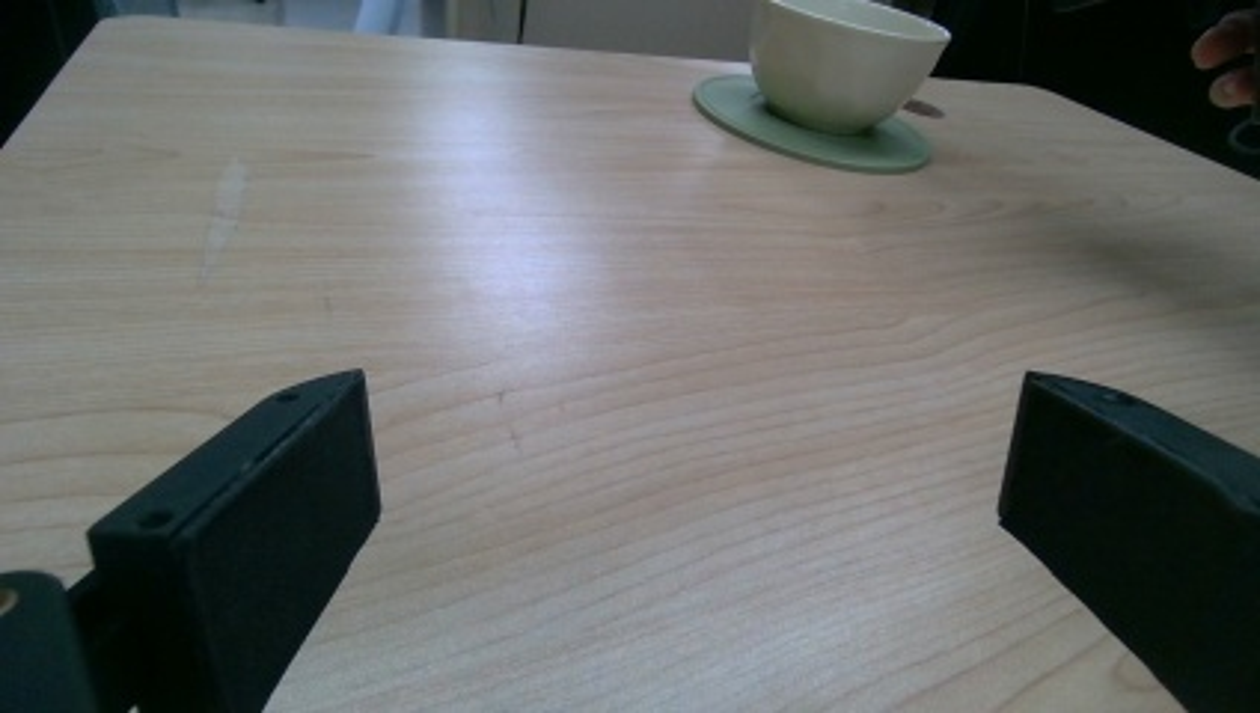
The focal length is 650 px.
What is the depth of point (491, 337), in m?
0.201
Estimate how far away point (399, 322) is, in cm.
19.9
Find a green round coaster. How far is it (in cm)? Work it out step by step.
Position in the image: (887, 150)
Edge pixels: (693, 94), (925, 160)
Size in pixels = √((925 − 693)² + (160 − 94)²) = 241 px
Real size ≈ 15.2 cm
Depth = focal length × real size ÷ size in pixels = 650 × 15.2 ÷ 241 = 41.0 cm
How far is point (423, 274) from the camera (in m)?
0.220
